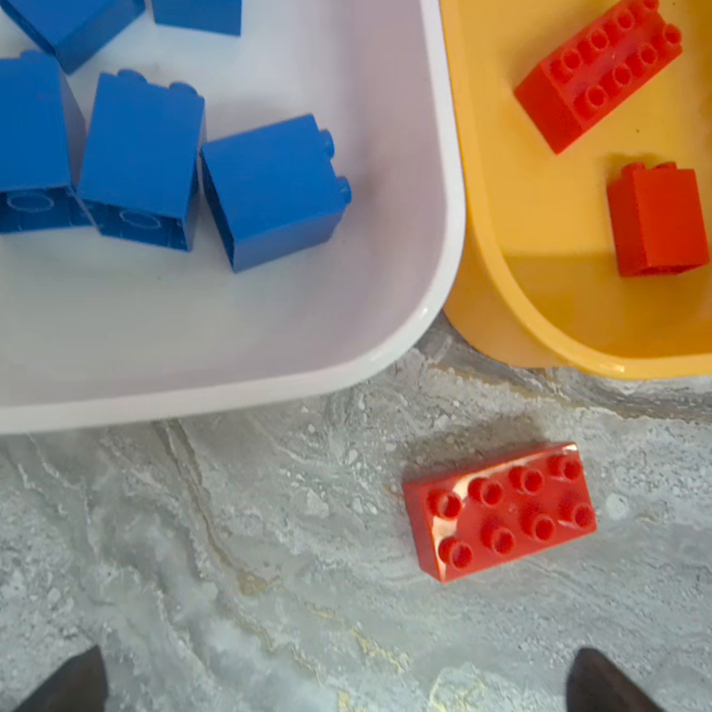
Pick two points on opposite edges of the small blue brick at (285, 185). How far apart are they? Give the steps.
Real span: about 4.1 cm
Edge pixels: (212, 211), (333, 169)
Apparent span = sqrt((333 - 212)^2 + (211 - 169)^2) = 128 px
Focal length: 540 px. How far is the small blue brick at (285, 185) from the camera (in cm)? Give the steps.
Depth = focal length * real span / apparent span = 540 * 4.1 / 128 = 17.3 cm
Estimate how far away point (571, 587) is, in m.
0.214
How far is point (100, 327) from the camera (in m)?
0.187
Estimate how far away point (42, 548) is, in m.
0.179
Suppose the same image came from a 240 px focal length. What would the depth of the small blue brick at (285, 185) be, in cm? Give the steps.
Depth = focal length * real span / apparent span = 240 * 4.1 / 128 = 7.7 cm
